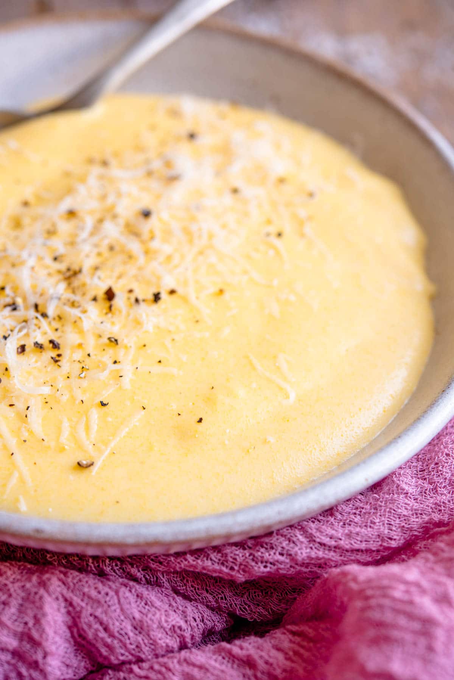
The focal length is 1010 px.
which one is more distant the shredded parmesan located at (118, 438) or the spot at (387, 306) the spot at (387, 306)
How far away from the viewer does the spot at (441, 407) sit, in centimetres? 26.2 cm
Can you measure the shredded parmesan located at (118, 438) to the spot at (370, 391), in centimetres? 7.3 cm
